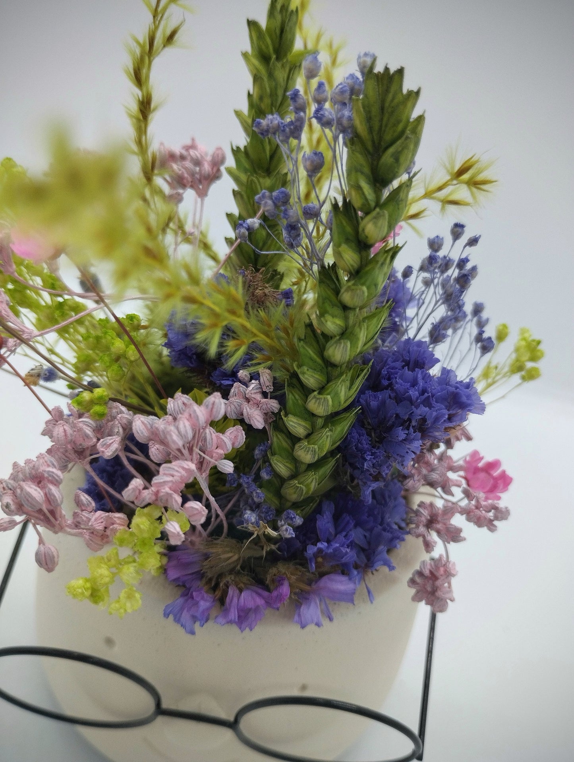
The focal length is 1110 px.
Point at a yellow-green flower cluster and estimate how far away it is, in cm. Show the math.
Position in the image: (128, 564)
Opposite edges: (91, 602), (171, 511)
Size in pixels = √((171 - 91)² + (602 - 511)²) = 121 px
Actual size ≈ 2.0 cm
Distance = focal length · actual size / size in pixels = 1110 · 2.0 / 121 = 18.3 cm
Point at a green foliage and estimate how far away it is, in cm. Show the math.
Position in the image: (346, 296)
Opposite edges: (294, 507), (401, 71)
Size in pixels = √((401 - 294)² + (507 - 71)²) = 449 px
Actual size ≈ 7.0 cm
Distance = focal length · actual size / size in pixels = 1110 · 7.0 / 449 = 17.3 cm
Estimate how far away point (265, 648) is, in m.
0.205
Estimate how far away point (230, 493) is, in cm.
21.0
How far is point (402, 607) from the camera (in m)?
0.222
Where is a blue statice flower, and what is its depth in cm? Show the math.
Position in the image: (403, 411)
Opposite edges: (353, 474), (438, 361)
Size in pixels = √((438 - 353)² + (474 - 361)²) = 141 px
Actual size ≈ 2.5 cm
Distance = focal length · actual size / size in pixels = 1110 · 2.5 / 141 = 19.7 cm
